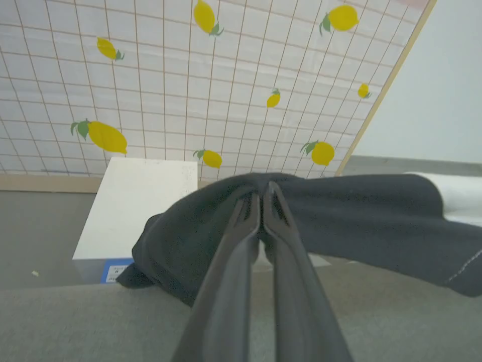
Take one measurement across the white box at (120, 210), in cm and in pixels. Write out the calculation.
Physical size ≈ 31.8 cm
Endpoints: (74, 265), (165, 160)
Size in the image = √((165 - 74)² + (265 - 160)²) = 139 px
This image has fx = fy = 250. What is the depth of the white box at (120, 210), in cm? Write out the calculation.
Depth = focal length × physical size / size in the image = 250 × 31.8 / 139 = 57.2 cm
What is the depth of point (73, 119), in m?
0.56
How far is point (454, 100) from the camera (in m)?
0.97
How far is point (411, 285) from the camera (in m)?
0.29
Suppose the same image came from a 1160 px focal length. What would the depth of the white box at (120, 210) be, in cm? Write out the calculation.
Depth = focal length × physical size / size in the image = 1160 × 31.8 / 139 = 265.4 cm
